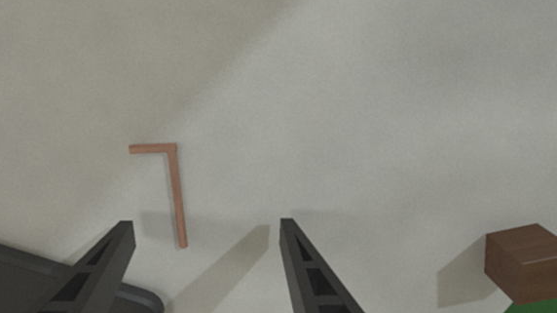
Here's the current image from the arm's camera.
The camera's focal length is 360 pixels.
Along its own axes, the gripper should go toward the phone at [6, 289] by 3.1 inches to the left and 0.9 inches down.
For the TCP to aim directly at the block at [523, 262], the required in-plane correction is 4.4 inches to the right and 0.3 inches down.
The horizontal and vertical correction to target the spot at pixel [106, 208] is 1.5 inches to the left and 0.2 inches up.
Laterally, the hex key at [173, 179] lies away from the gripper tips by 0.5 inches to the left.
